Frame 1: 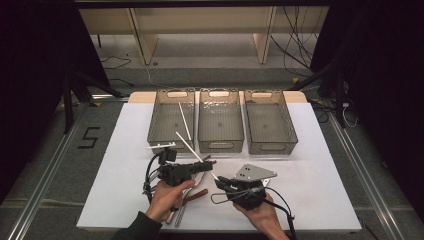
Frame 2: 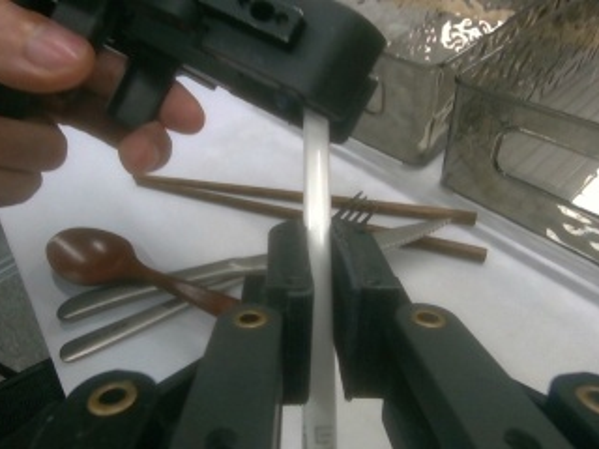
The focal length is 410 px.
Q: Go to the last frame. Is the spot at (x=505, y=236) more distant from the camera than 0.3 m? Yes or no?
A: no
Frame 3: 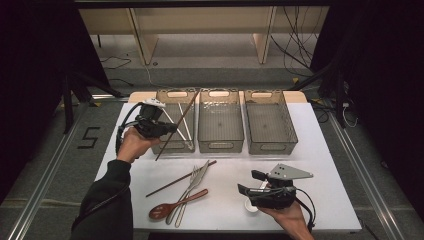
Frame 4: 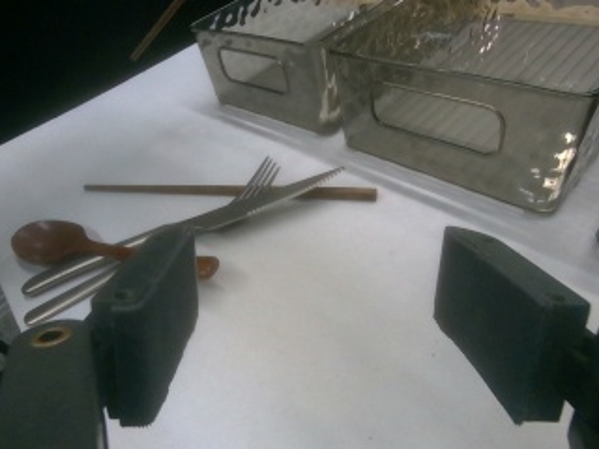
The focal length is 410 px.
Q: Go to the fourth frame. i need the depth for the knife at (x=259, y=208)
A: Roughly 0.264 m from the viewpoint.
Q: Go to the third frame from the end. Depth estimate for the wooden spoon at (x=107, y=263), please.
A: I'd estimate 0.237 m.
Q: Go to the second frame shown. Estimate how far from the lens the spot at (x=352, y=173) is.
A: Depth: 0.299 m.
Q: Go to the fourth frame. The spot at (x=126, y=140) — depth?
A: Approximately 0.393 m.
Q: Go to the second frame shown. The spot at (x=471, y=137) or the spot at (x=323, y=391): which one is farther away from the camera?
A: The spot at (x=471, y=137) is farther.
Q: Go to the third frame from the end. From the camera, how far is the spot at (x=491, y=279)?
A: Looks like 0.226 m.
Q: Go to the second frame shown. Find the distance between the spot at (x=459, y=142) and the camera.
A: Approximately 0.245 m.
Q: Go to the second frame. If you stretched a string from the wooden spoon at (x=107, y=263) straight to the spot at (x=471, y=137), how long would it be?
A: Estimated: 0.224 m.
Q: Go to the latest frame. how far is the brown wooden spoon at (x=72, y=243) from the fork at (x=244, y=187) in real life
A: roughly 0.126 m
